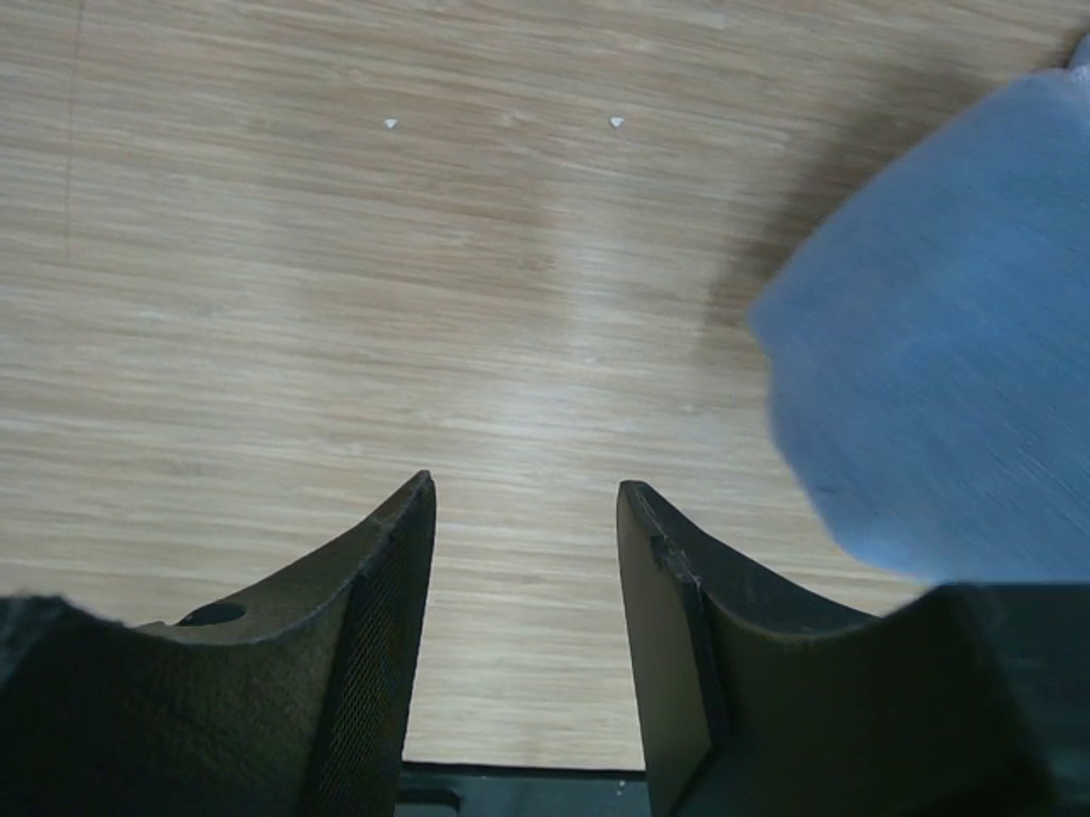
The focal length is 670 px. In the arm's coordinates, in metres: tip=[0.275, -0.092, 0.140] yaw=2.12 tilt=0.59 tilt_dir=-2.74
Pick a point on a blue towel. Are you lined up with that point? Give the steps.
Blue towel: at (922, 331)
Spot straight below the gripper: (503, 364)
Offset right in the image ≈ 0.114 m
Offset up in the image ≈ 0.029 m
Image right, in the arm's axes = (cos(yaw), sin(yaw)) = (cos(2.12), sin(2.12)) = (-0.522, 0.853)
Image up, in the arm's axes = (-sin(yaw), cos(yaw)) = (-0.853, -0.522)
Move = offset right × image right + offset up × image up = 0.114 × (-0.522, 0.853) + 0.029 × (-0.853, -0.522) = (-0.084, 0.082) m
Target = tip + move = (0.275, -0.092) + (-0.084, 0.082) = (0.191, -0.010) m
Distance to move = √((-0.084)² + 0.082²) = 0.117 m
Lined up (within 0.02 m)? 0.117 ≥ 0.02, so no
